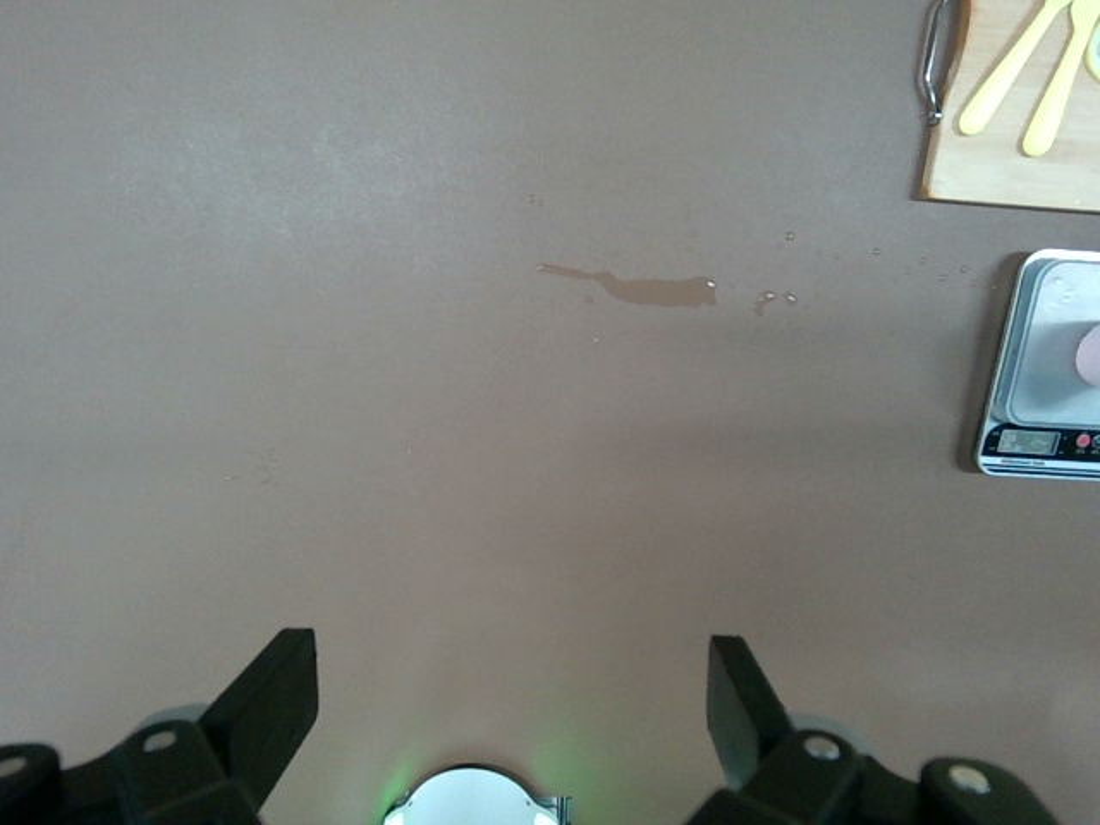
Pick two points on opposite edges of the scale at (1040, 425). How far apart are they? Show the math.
True span: about 20.6 cm
Edges: (1038, 253), (1038, 476)
Apparent span = 476 - 253 = 223 px
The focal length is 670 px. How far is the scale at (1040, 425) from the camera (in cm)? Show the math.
Depth = focal length * true span / apparent span = 670 * 20.6 / 223 = 61.9 cm
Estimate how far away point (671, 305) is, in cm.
59.0
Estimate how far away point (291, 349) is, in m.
0.59
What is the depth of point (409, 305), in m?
0.59
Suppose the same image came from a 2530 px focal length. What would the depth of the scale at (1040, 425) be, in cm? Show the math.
Depth = focal length * true span / apparent span = 2530 * 20.6 / 223 = 233.7 cm
